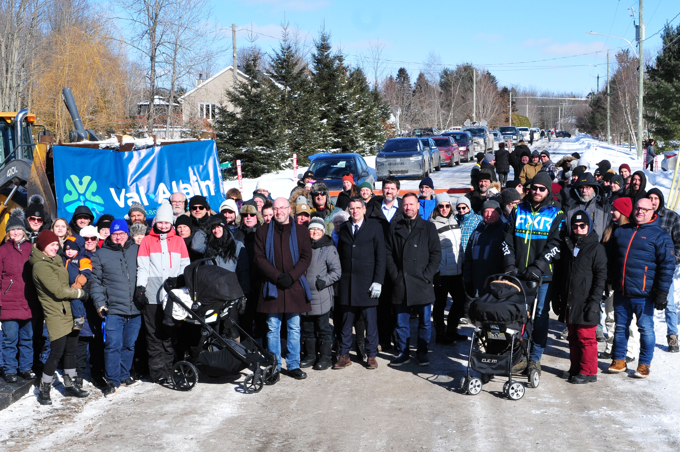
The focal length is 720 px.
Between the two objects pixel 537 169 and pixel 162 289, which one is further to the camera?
pixel 537 169

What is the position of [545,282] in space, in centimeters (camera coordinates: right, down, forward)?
(223, 62, 779)

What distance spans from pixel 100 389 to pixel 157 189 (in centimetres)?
513

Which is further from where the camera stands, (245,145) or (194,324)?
(245,145)

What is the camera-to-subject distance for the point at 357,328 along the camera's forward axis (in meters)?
8.55

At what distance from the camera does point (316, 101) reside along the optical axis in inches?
1536

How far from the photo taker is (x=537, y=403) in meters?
7.03

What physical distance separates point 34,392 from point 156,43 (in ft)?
96.5

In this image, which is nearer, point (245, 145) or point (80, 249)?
point (80, 249)

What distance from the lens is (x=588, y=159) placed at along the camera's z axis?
35.7 metres

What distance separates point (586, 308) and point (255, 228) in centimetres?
386

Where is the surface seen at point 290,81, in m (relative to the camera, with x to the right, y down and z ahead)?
(-2.51, -7.32, 36.45)

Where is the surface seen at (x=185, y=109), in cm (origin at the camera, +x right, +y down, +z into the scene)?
(-1163, -880, 5420)

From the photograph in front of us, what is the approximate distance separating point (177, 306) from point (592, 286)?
429 centimetres

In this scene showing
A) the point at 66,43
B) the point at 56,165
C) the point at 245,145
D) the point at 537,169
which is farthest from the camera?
the point at 66,43

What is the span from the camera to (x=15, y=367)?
7769 millimetres

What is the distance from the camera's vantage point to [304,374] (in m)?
8.05

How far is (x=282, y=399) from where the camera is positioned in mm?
7346

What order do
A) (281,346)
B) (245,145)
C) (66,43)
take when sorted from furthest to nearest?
(66,43) → (245,145) → (281,346)

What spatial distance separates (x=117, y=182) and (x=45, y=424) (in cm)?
588

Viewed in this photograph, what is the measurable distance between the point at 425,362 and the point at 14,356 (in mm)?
4573

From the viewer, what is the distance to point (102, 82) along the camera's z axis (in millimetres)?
40441

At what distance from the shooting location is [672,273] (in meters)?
7.56
